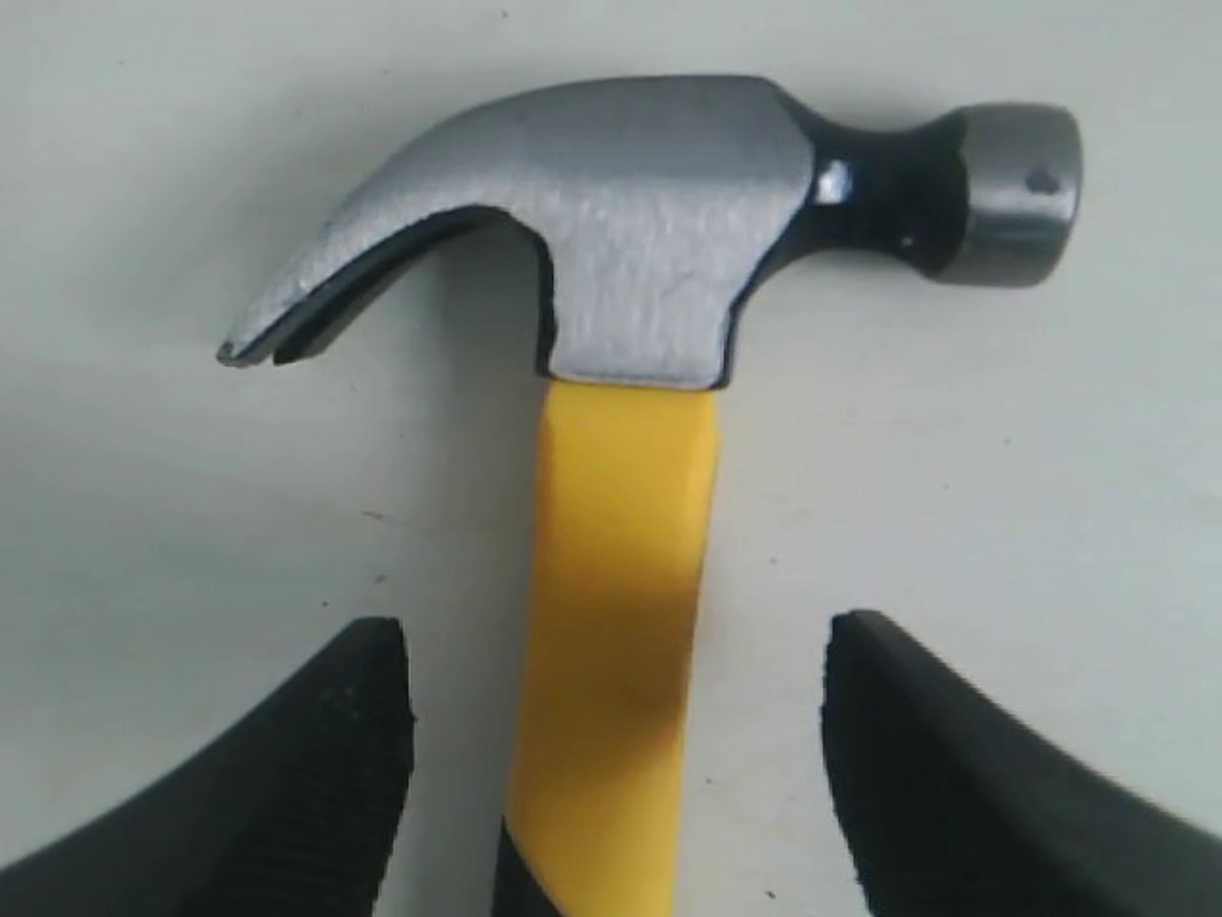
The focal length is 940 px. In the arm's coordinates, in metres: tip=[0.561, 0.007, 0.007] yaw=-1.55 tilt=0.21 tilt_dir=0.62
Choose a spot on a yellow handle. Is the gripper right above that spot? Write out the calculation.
Yellow handle: at (611, 633)
Where the gripper would land: (622, 674)
Offset right in the image ≈ -0.002 m
Offset up in the image ≈ 0.006 m
Image right, in the arm's axes = (cos(yaw), sin(yaw)) = (cos(-1.55), sin(-1.55)) = (0.021, -1.000)
Image up, in the arm's axes = (-sin(yaw), cos(yaw)) = (1.000, 0.021)
Move = offset right × image right + offset up × image up = -0.002 × (0.021, -1.000) + 0.006 × (1.000, 0.021) = (0.006, 0.002) m
New position = tip + move = (0.561, 0.007) + (0.006, 0.002) = (0.567, 0.009) m
Length of the move = √(0.006² + 0.002²) = 0.006 m
Lined up (within 0.02 m)? 0.006 < 0.02, so yes
